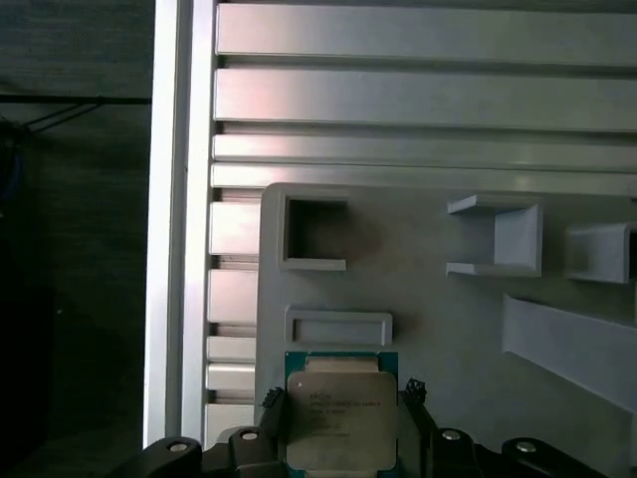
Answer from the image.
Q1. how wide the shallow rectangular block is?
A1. 1.8 cm

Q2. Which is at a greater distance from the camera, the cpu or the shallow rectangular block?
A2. the shallow rectangular block

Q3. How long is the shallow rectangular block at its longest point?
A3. 5.7 cm

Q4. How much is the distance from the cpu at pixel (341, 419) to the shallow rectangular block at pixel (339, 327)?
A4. 6.6 cm

